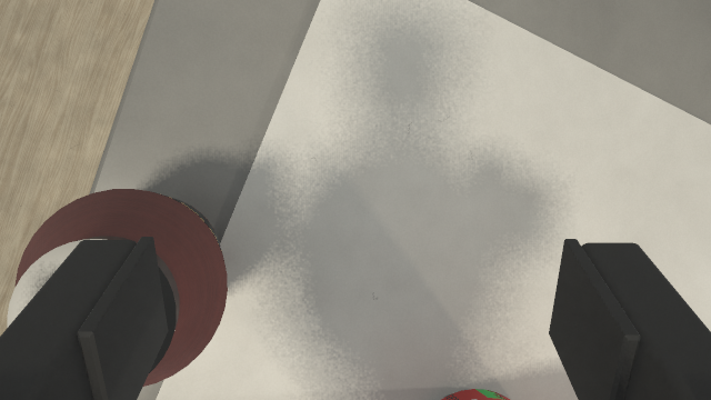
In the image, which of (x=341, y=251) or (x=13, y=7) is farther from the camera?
(x=13, y=7)

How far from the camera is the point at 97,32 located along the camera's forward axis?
1004mm

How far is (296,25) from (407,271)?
0.399ft

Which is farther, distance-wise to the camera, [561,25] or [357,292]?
[561,25]

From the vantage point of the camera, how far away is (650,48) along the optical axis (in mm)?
315

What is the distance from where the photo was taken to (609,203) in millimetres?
306

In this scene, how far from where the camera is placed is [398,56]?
0.282 m

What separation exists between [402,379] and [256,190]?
10.8 cm

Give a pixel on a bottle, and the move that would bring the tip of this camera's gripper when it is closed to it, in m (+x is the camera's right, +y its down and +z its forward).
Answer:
[173,247], offset (-0.043, -0.004, 0.037)

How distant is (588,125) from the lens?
0.304 m

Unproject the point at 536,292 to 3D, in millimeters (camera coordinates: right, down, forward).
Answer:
(87, 45, 296)

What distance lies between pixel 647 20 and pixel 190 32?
22.7 cm

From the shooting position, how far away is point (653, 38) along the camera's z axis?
1.036ft

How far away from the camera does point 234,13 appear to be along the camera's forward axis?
0.877ft

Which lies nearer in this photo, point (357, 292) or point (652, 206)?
point (357, 292)

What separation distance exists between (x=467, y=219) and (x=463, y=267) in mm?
22

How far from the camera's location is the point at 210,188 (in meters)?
0.264

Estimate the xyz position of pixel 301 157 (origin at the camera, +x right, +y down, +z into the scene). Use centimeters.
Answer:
(-2.4, -1.9, 27.1)
